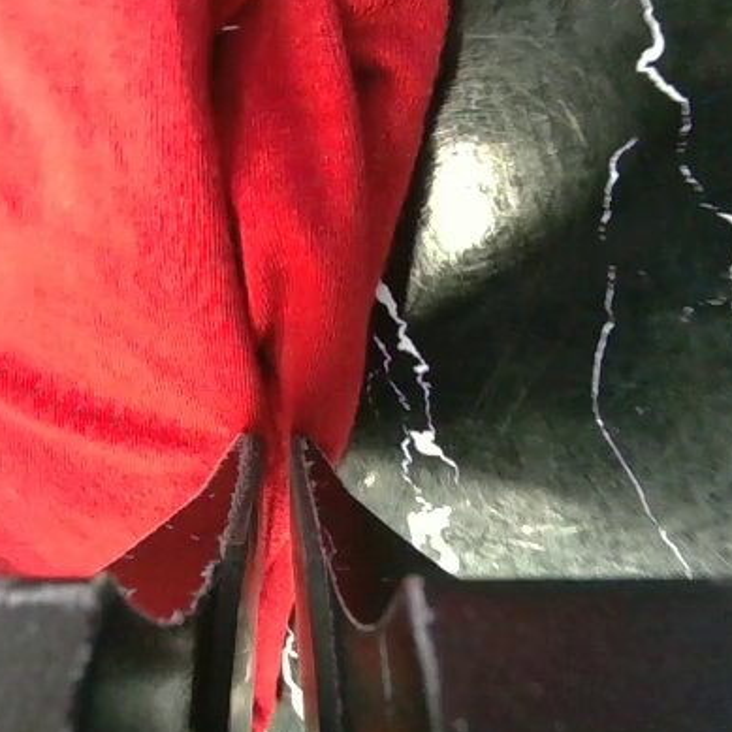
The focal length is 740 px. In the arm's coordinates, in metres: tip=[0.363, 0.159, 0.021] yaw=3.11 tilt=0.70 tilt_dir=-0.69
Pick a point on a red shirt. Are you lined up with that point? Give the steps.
Red shirt: at (42, 174)
Spot straight below the gripper: (301, 432)
Gap right in the image: about -0.031 m
Gap up in the image: about 0.057 m
Image right, in the arm's axes = (cos(yaw), sin(yaw)) = (cos(3.11), sin(3.11)) = (-1.000, 0.032)
Image up, in the arm's axes = (-sin(yaw), cos(yaw)) = (-0.032, -1.000)
Move = gap right * image right + gap up * image up = -0.031 * (-1.000, 0.032) + 0.057 * (-0.032, -1.000) = (0.029, -0.058) m
Target = tip + move = (0.363, 0.159) + (0.029, -0.058) = (0.392, 0.101) m
Length of the move = sqrt(0.029^2 + (-0.058)^2) = 0.065 m
Lined up (within 0.02 m)? 0.065 >= 0.02, so no
